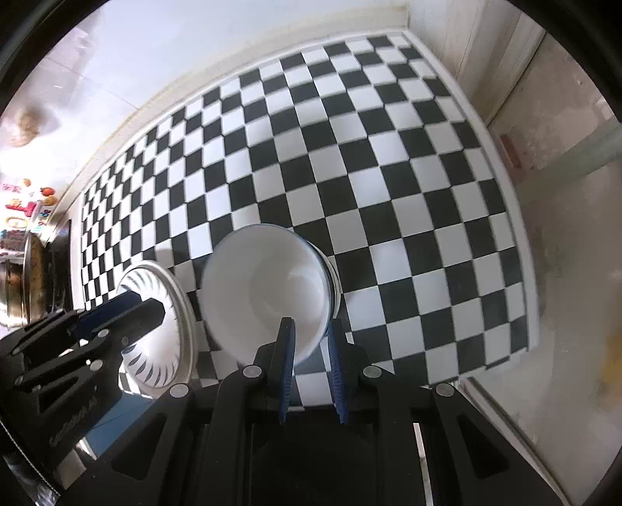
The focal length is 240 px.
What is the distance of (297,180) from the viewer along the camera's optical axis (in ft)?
0.923

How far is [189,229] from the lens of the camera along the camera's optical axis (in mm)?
316

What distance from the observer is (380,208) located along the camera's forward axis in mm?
260

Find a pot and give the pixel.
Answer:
[23, 273]

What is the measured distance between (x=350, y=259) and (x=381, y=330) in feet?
0.290

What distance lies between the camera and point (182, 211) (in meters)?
0.321

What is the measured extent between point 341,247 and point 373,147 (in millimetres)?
130

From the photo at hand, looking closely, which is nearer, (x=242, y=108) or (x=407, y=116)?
(x=407, y=116)

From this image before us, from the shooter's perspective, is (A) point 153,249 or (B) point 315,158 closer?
(B) point 315,158

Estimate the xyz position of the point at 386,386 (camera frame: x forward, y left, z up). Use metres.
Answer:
(0.070, -0.025, -0.041)

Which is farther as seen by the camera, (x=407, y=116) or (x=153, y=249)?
(x=153, y=249)

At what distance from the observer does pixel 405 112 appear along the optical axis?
25.0 centimetres

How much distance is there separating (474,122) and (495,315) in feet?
0.842

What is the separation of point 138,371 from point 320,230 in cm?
37.6

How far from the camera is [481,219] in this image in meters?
0.229

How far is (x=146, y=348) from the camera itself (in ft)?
0.998

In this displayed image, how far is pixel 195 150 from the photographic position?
0.320 metres

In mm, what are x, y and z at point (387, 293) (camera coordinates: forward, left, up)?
(255, -85, -33)
